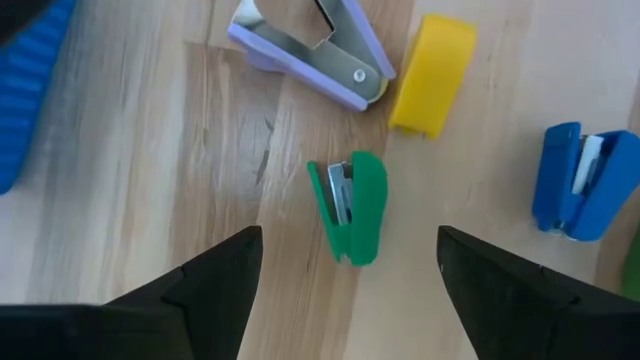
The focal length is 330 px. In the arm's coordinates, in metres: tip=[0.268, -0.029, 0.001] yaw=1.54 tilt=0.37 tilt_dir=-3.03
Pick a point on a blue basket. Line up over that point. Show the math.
Blue basket: pixel (24, 95)
Going straight down, the gripper lands at: (352, 239)
Gap right in the image ≈ -0.116 m
Gap up in the image ≈ 0.050 m
Image right, in the arm's axes = (cos(yaw), sin(yaw)) = (cos(1.54), sin(1.54)) = (0.031, 1.000)
Image up, in the arm's axes = (-sin(yaw), cos(yaw)) = (-1.000, 0.031)
Move = gap right * image right + gap up * image up = -0.116 * (0.031, 1.000) + 0.050 * (-1.000, 0.031) = (-0.054, -0.114) m
New position = tip + move = (0.268, -0.029) + (-0.054, -0.114) = (0.214, -0.143) m
Distance to move = sqrt((-0.054)^2 + (-0.114)^2) = 0.126 m
Lined up to begin with (within 0.02 m)? 0.126 >= 0.02, so no
